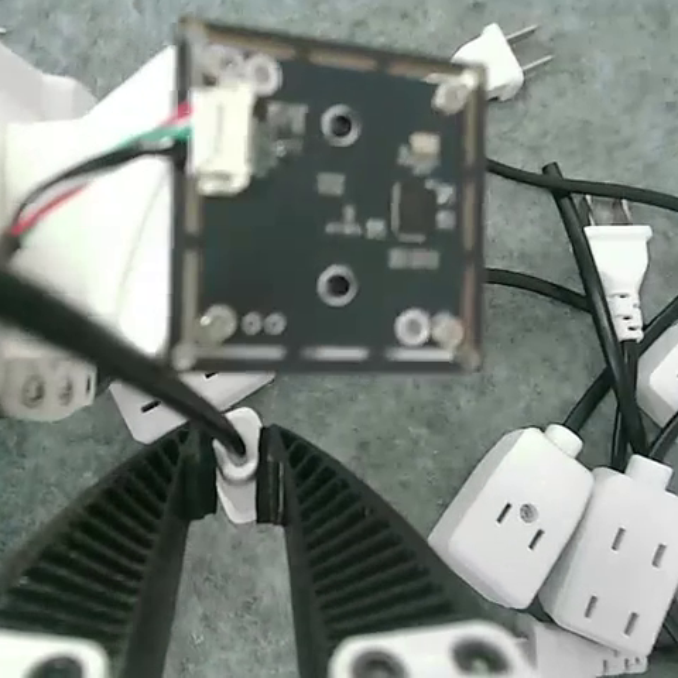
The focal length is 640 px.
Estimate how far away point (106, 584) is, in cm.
8.6
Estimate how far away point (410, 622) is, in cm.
8.2
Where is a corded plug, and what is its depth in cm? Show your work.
Location: (619, 270)
Edges: (617, 225), (617, 339)
Span in pixels = 339 - 225 = 114 px
Actual span ≈ 4.0 cm
Distance = focal length × actual span / span in pixels = 640 × 4.0 / 114 = 22.5 cm
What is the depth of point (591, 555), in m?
0.192
